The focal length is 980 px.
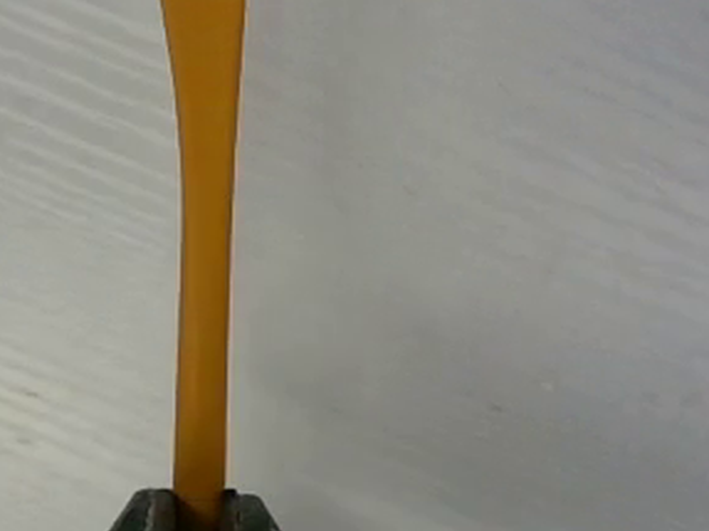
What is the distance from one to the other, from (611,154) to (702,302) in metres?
0.03

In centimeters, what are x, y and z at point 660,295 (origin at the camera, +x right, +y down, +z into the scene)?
(5.3, 0.6, 18.1)

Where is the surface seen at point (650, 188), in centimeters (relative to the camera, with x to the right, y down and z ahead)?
(5.0, -1.2, 17.8)

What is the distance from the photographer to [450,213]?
177 millimetres

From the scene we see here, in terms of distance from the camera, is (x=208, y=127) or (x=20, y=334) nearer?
(x=208, y=127)

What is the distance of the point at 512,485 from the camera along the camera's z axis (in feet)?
0.61

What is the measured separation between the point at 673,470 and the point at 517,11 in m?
0.09

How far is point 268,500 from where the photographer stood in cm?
18.6

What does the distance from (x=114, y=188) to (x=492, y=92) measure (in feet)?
0.22

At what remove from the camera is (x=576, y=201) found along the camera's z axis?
0.18 meters

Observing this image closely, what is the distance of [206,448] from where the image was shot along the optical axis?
0.14 metres

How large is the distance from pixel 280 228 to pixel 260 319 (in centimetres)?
1.7

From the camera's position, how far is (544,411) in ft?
0.60

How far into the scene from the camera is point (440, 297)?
0.590ft

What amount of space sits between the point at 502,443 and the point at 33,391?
0.09 meters

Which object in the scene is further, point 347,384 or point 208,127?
point 347,384

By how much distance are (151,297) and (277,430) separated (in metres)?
0.04

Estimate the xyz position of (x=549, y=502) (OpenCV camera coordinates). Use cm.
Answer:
(3.6, 4.5, 18.7)

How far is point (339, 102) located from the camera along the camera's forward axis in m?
0.17

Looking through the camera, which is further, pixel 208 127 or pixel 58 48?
pixel 58 48

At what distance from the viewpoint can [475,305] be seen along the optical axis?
0.18 m
